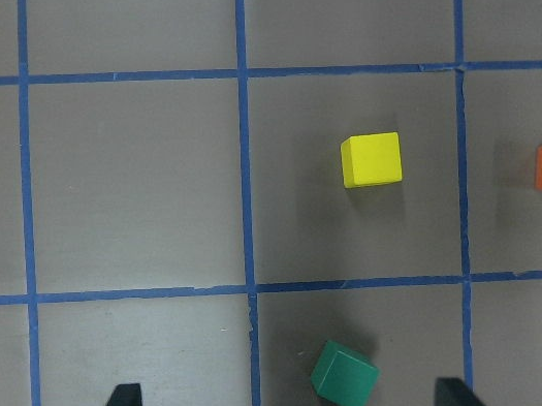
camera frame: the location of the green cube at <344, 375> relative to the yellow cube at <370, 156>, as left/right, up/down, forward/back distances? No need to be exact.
left 1 in; down 9 in; back 0 in
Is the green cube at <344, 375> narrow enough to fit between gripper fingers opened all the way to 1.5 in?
nope
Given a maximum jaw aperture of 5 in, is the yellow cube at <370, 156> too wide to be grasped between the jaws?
nope
